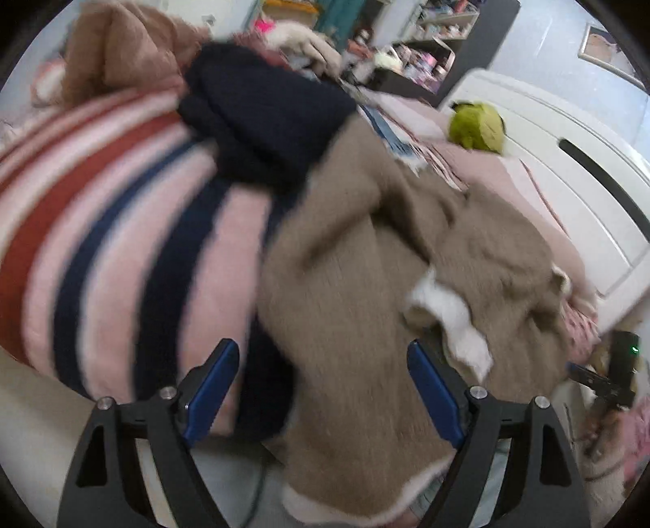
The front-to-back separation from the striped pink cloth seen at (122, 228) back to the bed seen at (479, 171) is 42.3 centimeters.
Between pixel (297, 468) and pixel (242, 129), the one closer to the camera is pixel (297, 468).
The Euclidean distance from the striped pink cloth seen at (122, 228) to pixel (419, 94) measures 171.0 centimeters.
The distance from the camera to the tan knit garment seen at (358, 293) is 13.8 centimeters.
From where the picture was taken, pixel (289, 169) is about 22.2 centimeters away.
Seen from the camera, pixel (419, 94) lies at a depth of 119.5 centimeters.
